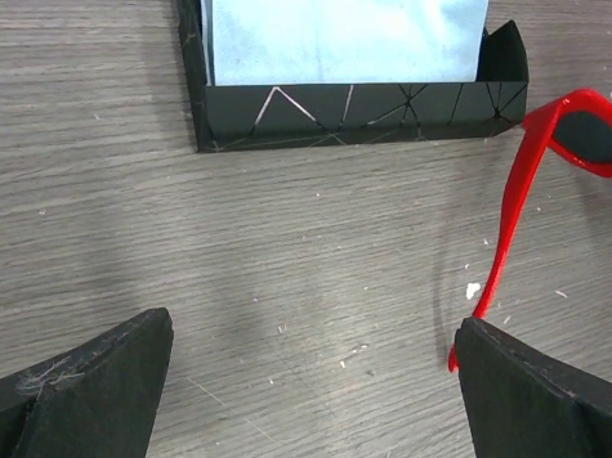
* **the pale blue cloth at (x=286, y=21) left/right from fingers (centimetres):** left 1.2
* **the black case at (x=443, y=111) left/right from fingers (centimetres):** right 5.8
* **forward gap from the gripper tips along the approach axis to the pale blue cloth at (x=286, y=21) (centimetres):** 13.5
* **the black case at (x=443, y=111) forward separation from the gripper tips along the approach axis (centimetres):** 11.7
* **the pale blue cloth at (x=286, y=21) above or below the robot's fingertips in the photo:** above
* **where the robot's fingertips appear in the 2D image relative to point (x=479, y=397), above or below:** above
